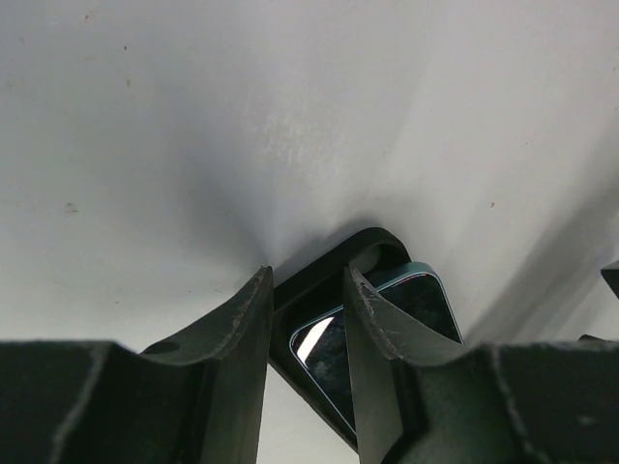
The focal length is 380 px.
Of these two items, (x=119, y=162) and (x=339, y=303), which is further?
(x=339, y=303)

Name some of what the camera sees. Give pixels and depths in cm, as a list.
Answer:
- teal-rimmed phone [426, 304]: 16.1 cm
- black cover [338, 255]: 15.6 cm

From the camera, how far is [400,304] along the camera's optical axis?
157mm

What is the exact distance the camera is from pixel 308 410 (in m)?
0.20

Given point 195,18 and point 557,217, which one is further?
point 557,217

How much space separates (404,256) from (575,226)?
0.14 meters

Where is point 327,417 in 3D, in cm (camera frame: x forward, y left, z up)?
(18.7, -0.7, -9.0)

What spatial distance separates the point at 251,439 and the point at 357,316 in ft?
0.15

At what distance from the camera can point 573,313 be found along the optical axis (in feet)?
0.91

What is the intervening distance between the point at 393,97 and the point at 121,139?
9.5cm

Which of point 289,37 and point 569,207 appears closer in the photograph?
point 289,37

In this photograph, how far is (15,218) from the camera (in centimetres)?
10.8

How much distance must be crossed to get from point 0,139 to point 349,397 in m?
0.16

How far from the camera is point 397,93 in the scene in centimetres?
14.1

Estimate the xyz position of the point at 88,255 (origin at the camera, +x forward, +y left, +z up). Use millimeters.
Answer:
(120, 72, -7)

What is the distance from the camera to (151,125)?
4.41 inches

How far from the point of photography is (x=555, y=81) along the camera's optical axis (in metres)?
0.17

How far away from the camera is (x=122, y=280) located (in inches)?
5.05
